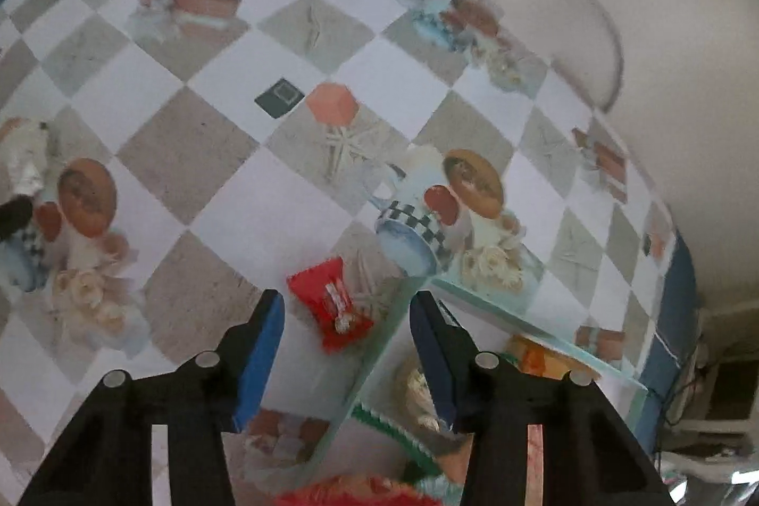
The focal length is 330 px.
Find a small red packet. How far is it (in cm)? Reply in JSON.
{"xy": [319, 286], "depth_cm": 16.5}
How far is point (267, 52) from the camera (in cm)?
19.2
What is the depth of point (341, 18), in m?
0.213
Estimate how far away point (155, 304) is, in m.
0.145
